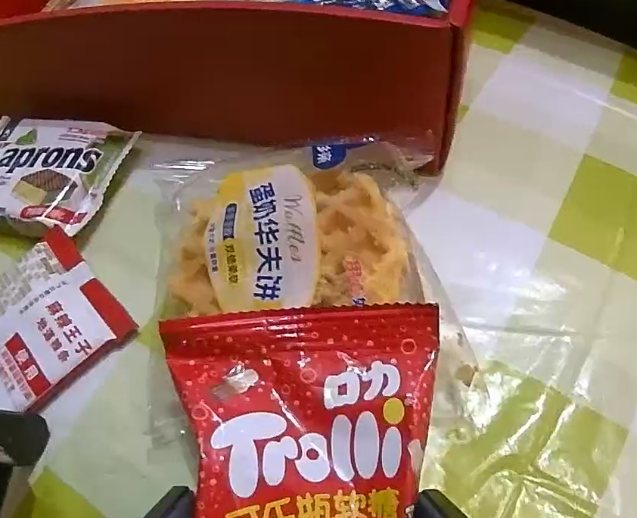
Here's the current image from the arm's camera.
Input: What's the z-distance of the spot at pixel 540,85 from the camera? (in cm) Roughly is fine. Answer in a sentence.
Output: It's about 25 cm away.
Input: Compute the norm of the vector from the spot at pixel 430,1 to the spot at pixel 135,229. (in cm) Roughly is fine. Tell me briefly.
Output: Somewhere around 19 cm.
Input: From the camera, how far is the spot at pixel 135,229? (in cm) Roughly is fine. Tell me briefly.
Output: Maybe 22 cm.
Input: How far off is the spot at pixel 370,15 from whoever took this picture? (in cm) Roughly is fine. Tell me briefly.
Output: About 17 cm.
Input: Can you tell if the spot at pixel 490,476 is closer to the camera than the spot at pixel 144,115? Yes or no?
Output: yes
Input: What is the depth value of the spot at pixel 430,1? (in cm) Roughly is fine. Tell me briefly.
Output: Roughly 27 cm from the viewpoint.
